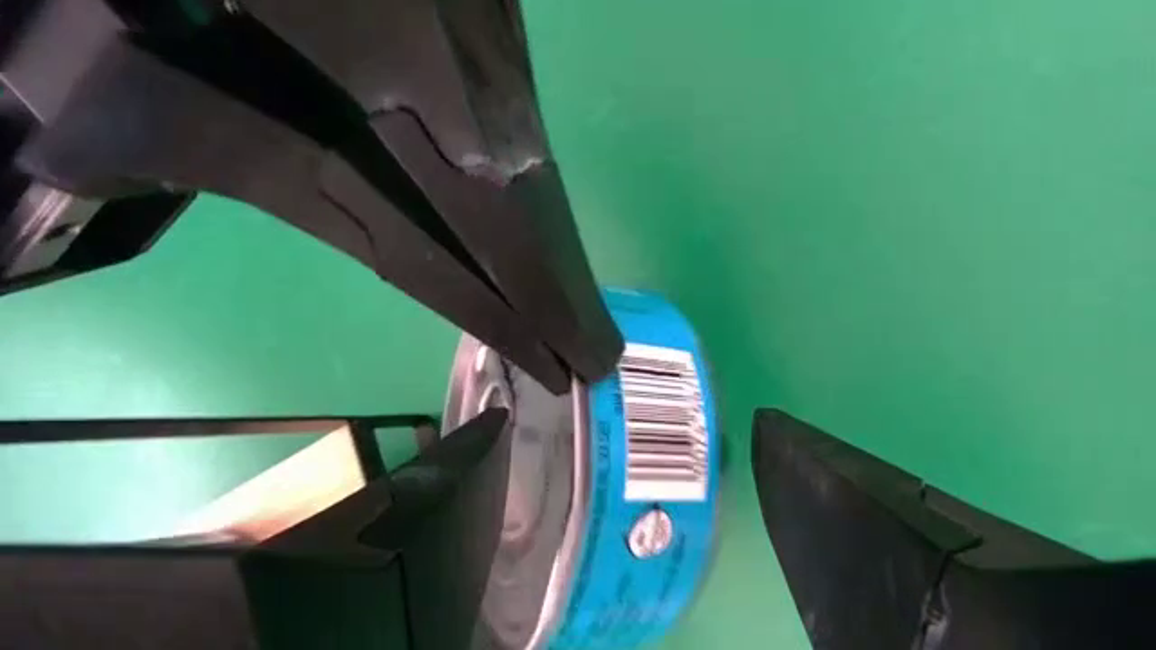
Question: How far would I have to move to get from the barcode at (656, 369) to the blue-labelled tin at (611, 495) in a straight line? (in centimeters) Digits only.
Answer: 2.5

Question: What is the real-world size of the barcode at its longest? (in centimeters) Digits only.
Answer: 2.9

